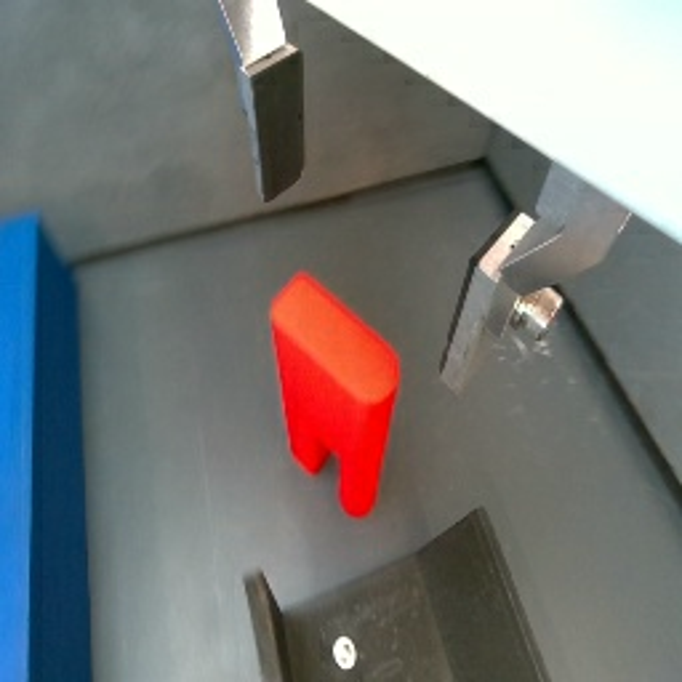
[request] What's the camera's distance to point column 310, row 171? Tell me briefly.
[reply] About 312 mm.
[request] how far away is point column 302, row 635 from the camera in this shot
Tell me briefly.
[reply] 195 mm.
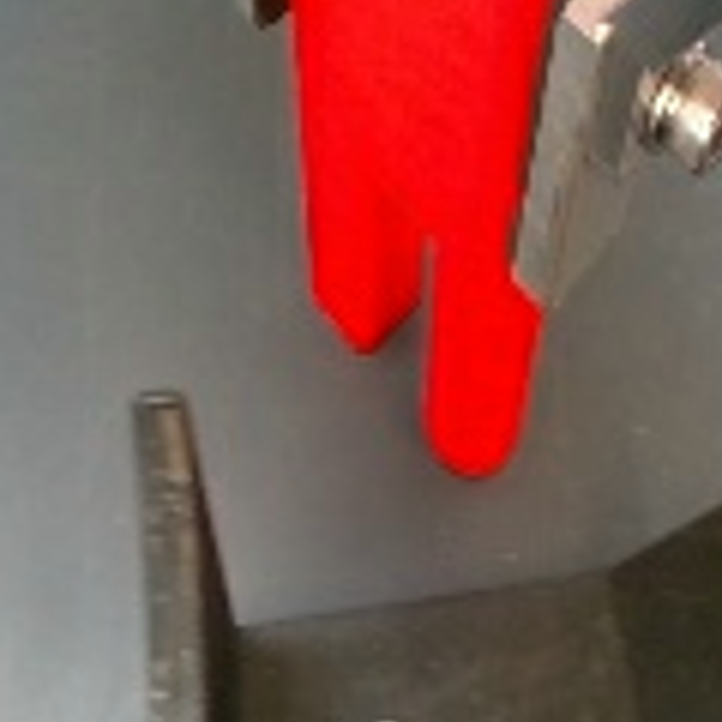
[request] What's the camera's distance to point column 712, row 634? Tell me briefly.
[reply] About 160 mm.
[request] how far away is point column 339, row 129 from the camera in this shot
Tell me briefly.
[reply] 159 mm.
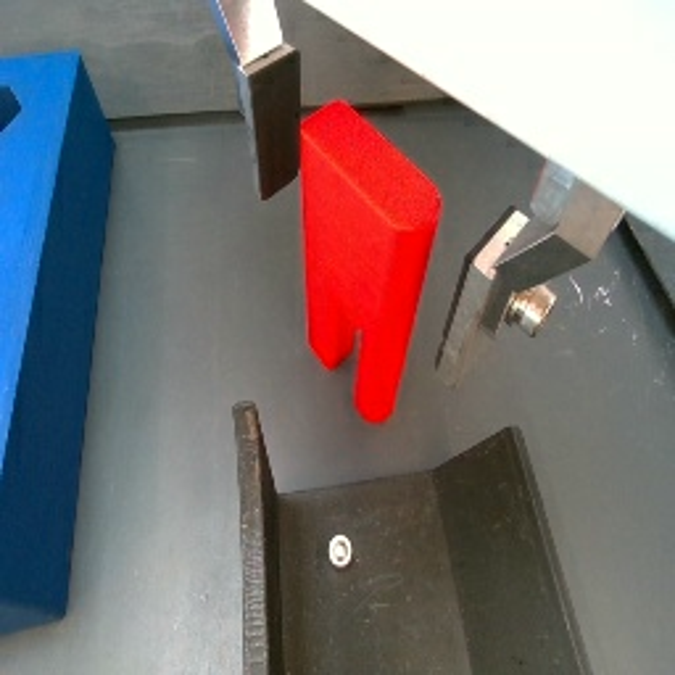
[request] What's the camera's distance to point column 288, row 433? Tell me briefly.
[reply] About 199 mm.
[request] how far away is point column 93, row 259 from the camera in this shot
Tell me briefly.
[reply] 230 mm.
